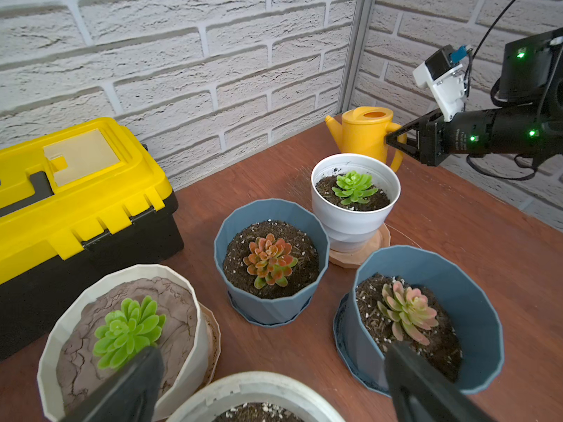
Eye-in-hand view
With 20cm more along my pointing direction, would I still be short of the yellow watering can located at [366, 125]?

yes

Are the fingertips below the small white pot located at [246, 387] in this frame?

No.

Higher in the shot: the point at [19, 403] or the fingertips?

In the shot, the fingertips appear higher than the point at [19, 403].

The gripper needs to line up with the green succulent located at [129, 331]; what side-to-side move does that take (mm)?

The lateral offset of the green succulent located at [129, 331] from the gripper fingertips is 142mm to the left.

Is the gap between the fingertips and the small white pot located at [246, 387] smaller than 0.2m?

yes

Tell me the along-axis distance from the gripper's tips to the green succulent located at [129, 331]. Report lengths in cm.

The forward distance from the fingertips along the gripper's axis to the green succulent located at [129, 331] is 9.6cm.

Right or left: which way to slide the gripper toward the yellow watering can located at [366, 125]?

In this image, the yellow watering can located at [366, 125] sits on the gripper's right.

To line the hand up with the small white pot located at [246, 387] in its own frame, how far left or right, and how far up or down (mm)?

The sideways and vertical offset from the gripper's axis to the small white pot located at [246, 387] is 23mm to the left and 109mm down.

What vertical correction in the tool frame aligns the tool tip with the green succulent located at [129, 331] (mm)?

The up/down move of the end effector in its own frame that lines it up with the green succulent located at [129, 331] is 108mm down.

